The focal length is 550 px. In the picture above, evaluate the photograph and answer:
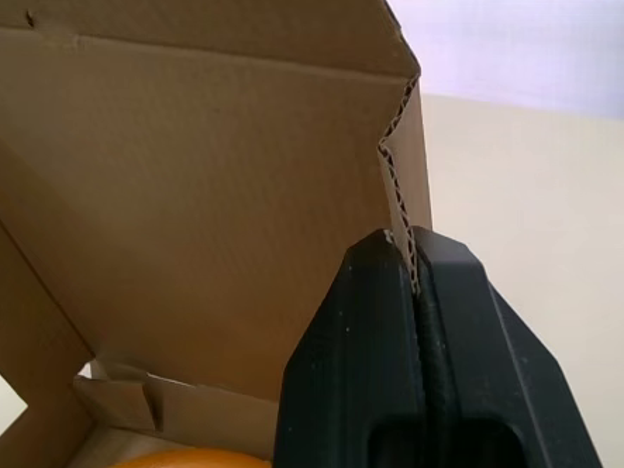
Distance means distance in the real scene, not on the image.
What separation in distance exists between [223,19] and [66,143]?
0.085m

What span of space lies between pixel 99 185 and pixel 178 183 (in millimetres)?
34

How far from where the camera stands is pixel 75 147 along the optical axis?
17.1 cm

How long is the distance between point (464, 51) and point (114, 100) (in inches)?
29.50

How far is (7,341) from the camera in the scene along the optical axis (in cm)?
25.1

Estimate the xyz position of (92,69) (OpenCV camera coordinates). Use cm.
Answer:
(-5.5, -4.1, 14.2)

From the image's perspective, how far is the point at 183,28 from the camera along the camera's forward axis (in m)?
0.117

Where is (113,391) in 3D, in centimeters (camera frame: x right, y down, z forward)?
(-9.3, 7.4, 27.6)

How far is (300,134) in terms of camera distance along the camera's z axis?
124mm

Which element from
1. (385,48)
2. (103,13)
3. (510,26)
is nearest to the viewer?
(385,48)

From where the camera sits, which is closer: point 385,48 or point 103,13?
point 385,48

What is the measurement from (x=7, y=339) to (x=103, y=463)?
80 millimetres

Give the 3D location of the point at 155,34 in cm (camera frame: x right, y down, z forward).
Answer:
(-3.4, -4.4, 12.2)

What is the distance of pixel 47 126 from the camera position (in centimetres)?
16.9

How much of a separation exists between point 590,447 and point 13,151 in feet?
0.621

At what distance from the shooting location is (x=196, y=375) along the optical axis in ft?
0.853

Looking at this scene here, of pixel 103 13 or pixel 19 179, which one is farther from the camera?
pixel 19 179

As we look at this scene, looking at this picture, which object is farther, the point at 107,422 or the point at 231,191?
the point at 107,422

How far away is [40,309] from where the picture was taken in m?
0.258

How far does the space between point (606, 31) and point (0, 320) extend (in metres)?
0.739

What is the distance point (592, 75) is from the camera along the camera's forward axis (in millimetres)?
721

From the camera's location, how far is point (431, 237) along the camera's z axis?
86mm

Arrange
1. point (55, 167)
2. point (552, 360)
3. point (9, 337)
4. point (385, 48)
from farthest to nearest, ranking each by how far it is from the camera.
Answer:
point (9, 337) > point (55, 167) > point (385, 48) > point (552, 360)
